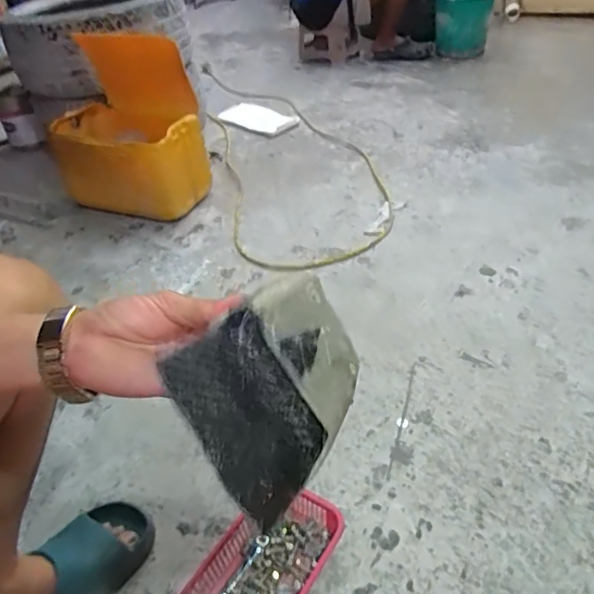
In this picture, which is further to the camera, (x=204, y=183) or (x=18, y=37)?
(x=18, y=37)

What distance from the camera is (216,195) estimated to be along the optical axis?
160.6cm

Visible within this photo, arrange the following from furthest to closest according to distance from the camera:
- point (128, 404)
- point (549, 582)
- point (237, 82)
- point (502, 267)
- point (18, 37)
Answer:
1. point (237, 82)
2. point (18, 37)
3. point (502, 267)
4. point (128, 404)
5. point (549, 582)

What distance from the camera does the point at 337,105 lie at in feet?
7.190

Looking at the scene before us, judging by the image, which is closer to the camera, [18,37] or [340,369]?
[340,369]

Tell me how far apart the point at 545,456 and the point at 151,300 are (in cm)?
69.5

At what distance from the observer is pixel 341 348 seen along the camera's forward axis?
32.9 cm

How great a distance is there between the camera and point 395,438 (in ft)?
2.742

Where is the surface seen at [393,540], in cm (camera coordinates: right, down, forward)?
(13.3, 33.6, 70.9)

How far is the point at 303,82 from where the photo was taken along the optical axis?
252.2 cm

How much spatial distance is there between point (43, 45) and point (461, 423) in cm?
164.2

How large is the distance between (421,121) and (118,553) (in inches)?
70.51

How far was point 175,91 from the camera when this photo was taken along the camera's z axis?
4.752 feet

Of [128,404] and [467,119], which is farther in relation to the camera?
[467,119]

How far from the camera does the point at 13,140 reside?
2.035 meters

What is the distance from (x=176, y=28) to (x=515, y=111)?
4.173 ft

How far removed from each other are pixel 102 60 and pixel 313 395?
4.943 ft

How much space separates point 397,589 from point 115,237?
114.8 cm

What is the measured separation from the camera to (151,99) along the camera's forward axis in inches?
59.27

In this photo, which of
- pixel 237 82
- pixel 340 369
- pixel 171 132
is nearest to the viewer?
pixel 340 369

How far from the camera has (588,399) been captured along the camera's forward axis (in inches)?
34.22

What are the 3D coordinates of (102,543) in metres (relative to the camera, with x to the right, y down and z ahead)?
(-0.254, 0.323, 0.673)

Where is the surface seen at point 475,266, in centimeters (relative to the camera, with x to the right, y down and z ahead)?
(41.4, -7.1, 119.2)
